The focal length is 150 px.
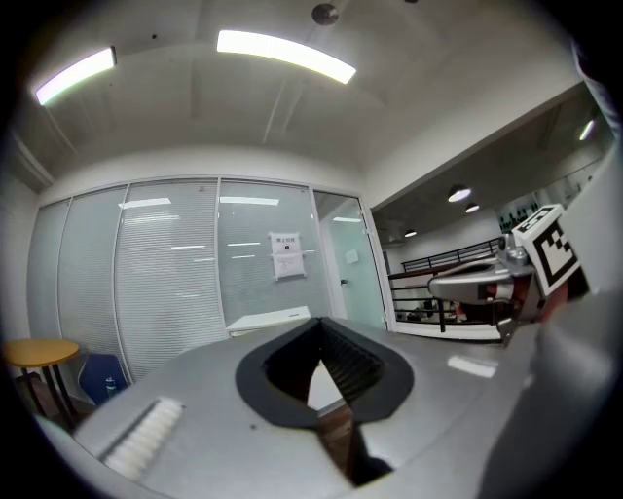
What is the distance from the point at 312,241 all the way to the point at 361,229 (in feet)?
3.194

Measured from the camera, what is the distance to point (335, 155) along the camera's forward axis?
227.4cm

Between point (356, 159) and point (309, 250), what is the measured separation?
6.964 ft

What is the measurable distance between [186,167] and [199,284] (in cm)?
127.5

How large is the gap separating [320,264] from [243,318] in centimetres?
101.3

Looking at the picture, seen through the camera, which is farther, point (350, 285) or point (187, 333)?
point (350, 285)

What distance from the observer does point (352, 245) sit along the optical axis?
94.58 inches

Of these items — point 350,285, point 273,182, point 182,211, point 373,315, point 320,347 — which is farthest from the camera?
point 350,285

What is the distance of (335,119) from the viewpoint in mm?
1942

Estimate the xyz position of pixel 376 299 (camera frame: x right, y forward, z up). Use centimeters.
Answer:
(93.3, 200.8, -76.8)

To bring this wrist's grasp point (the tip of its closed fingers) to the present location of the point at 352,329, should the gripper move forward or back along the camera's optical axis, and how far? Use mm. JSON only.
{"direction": "back", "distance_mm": 26}

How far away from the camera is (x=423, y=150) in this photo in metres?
1.394

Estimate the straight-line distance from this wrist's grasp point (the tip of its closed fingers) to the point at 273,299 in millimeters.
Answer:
1327

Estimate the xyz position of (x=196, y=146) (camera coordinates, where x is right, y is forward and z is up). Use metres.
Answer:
(-1.415, 1.270, 1.226)

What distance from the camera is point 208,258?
1.139 meters

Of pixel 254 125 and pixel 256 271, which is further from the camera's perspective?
pixel 254 125

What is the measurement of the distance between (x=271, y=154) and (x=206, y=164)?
2.672 ft

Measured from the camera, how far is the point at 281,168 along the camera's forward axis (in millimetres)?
1722

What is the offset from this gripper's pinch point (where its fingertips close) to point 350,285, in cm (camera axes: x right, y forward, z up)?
(64.9, 236.2, -59.5)

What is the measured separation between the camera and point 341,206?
2288 millimetres

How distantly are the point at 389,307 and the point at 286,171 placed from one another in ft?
7.760

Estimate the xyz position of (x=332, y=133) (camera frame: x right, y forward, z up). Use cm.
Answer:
(33.6, 217.9, 202.9)

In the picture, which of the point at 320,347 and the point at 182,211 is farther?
the point at 182,211

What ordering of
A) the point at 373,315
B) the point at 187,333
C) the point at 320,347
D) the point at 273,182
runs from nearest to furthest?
1. the point at 320,347
2. the point at 187,333
3. the point at 273,182
4. the point at 373,315

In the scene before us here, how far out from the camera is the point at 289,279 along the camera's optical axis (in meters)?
1.428

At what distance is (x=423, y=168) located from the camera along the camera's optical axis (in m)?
1.445

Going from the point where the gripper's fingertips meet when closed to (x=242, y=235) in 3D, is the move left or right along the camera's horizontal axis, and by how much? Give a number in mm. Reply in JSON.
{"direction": "left", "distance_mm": 688}
